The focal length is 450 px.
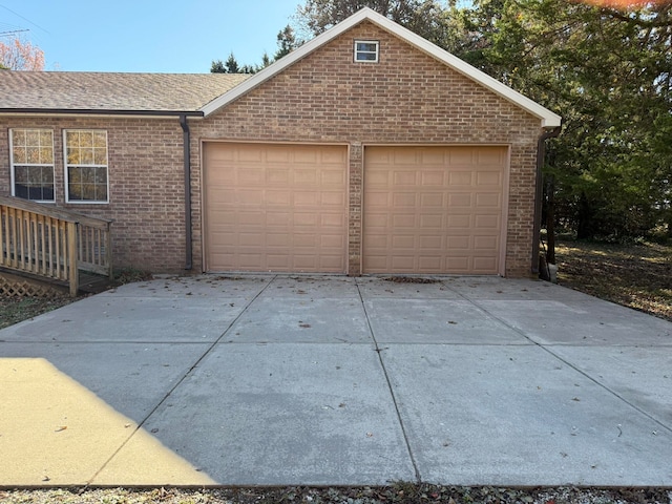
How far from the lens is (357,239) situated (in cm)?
980

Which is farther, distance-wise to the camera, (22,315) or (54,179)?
(54,179)

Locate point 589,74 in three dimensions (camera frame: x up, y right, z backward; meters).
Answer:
(3.63, 5.17, -9.12)

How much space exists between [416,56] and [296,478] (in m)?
8.96

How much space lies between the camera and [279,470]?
2.65 meters

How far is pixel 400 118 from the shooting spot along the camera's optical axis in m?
9.53

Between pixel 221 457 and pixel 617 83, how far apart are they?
10399 mm

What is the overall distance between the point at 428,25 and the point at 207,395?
2169cm

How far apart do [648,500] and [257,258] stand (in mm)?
8334

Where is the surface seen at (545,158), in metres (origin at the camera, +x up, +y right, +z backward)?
(2.33, 5.19, -11.09)

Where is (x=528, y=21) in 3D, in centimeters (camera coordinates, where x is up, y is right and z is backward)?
(543, 454, -1055)

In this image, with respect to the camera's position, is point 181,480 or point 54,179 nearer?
point 181,480

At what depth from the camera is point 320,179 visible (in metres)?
9.85

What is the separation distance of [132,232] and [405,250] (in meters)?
5.98

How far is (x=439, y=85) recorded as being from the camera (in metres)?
9.46

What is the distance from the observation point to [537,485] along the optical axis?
2545 mm

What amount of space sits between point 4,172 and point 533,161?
11.3m

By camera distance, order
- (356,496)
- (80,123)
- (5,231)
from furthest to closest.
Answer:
(80,123)
(5,231)
(356,496)

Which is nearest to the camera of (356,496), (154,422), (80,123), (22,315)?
(356,496)

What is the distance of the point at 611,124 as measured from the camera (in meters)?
9.02

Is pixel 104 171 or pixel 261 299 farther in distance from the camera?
pixel 104 171

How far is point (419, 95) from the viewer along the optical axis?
9.48 m

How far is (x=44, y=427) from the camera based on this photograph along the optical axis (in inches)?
122
